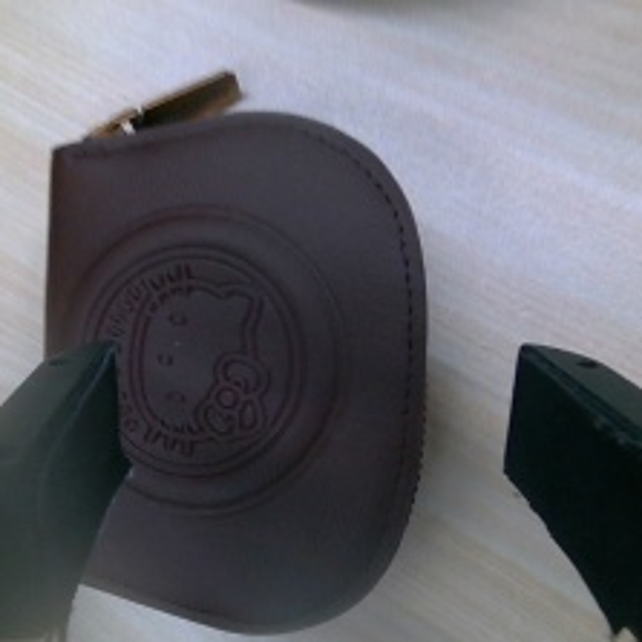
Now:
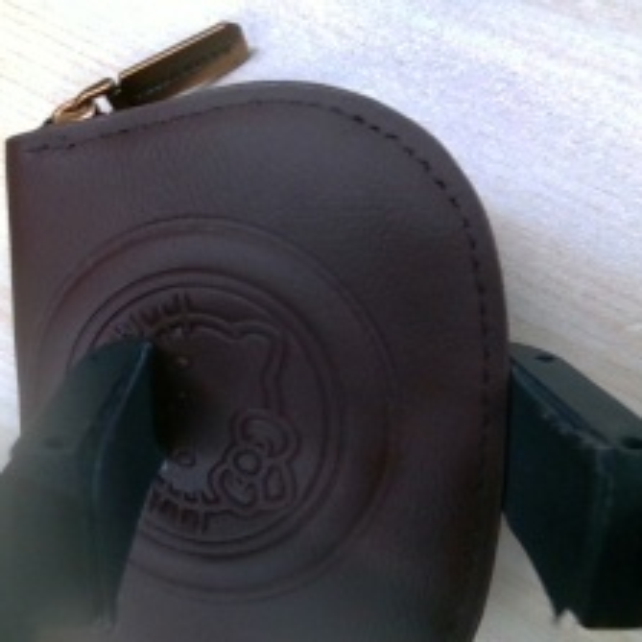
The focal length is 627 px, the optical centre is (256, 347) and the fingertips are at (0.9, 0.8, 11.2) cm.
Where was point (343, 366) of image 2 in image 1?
[304, 322]
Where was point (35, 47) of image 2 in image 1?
[74, 84]
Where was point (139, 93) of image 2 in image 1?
[156, 120]
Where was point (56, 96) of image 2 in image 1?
[87, 121]
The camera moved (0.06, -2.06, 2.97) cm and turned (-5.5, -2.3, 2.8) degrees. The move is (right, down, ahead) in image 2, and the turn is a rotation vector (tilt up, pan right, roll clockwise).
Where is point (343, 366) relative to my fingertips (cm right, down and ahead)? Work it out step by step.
In image 1: (304, 322)
Lens distortion: small
With the camera's turn undone = (304, 322) rotated by (5.5, 2.3, -2.8) degrees = (327, 258)
Disparity in y = 258 - 366 = -108 px
Pixels from centre = 258 - 347 = -89 px
Depth = (focal length * move down - pixels from centre * move ahead) / disparity = (627 * (-2.06) - (-89) * 2.97) / (-108) = (-1291.62 - (-264.33)) / (-108) = -1027.29 / (-108) = 9.5 cm
Right of the camera = (x - centre x) * depth / focal length = (343 - 256) * 9.5 / 627 = 1.3 cm
Down from the camera = (y - centre y) * depth / focal length = (366 - 347) * 9.5 / 627 = 0.3 cm
From the fingertips = (right, down, depth) - fingertips = (1.3, 0.3, 9.5) - (0.9, 0.8, 11.2) = (0.4, -0.5, -1.7) cm
Between the fingers? maybe
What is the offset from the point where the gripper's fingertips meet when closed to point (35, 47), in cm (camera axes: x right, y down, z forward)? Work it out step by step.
In image 1: (74, 84)
Lens distortion: small
With the camera's turn undone = (74, 84) rotated by (5.5, 2.3, -2.8) degrees = (79, 23)
Disparity in x = 79 - 35 = 44 px
Pixels from centre = 79 - 256 = -177 px
Depth = (focal length * move right - pixels from centre * move ahead) / disparity = (627 * 0.06 - (-177) * 2.97) / 44 = (37.62 - (-525.69)) / 44 = 563.31 / 44 = 12.8 cm
Right of the camera = (x - centre x) * depth / focal length = (35 - 256) * 12.8 / 627 = -4.5 cm
Down from the camera = (y - centre y) * depth / focal length = (47 - 347) * 12.8 / 627 = -6.1 cm
From the fingertips = (right, down, depth) - fingertips = (-4.5, -6.1, 12.8) - (0.9, 0.8, 11.2) = (-5.4, -6.9, 1.6) cm
Between the fingers? no
